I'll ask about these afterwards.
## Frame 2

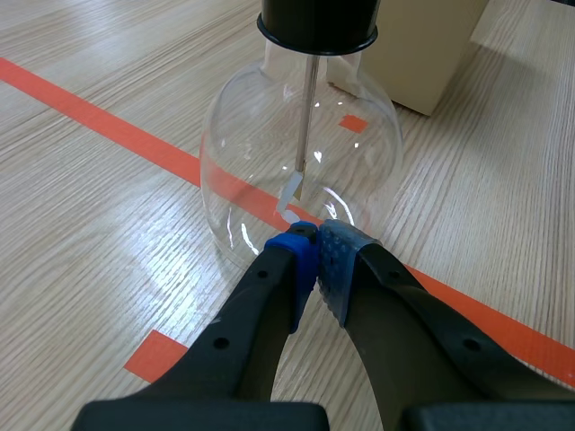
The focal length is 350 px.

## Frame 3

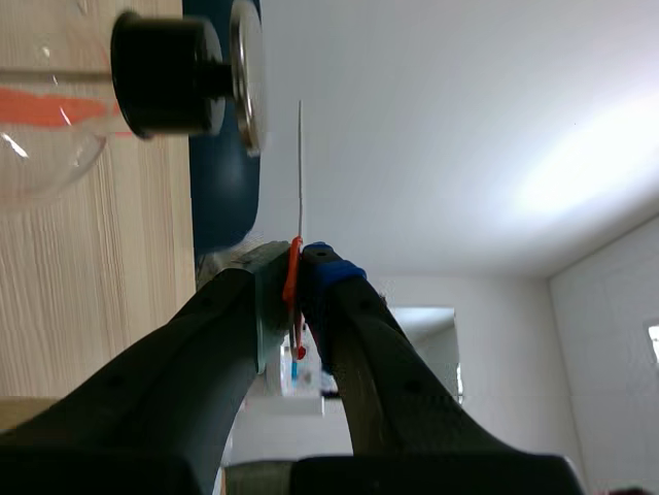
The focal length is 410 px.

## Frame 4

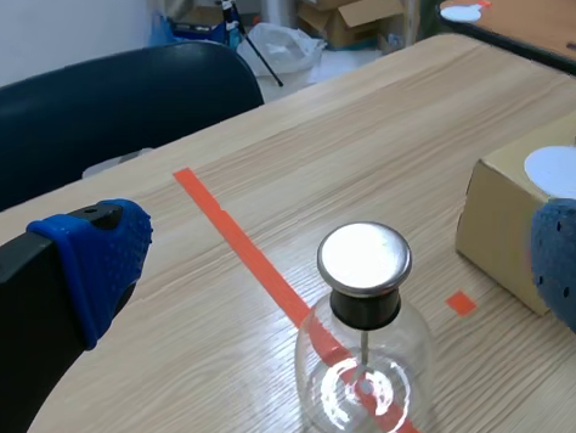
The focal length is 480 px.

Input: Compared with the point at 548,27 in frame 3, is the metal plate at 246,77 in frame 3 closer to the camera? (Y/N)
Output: Y.
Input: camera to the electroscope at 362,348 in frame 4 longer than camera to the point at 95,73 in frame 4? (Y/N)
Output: N.
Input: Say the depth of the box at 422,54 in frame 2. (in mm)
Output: 255 mm.
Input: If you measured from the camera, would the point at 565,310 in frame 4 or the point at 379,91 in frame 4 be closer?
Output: The point at 565,310 in frame 4.
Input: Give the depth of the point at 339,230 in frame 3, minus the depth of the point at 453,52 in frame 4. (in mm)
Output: 1256 mm.
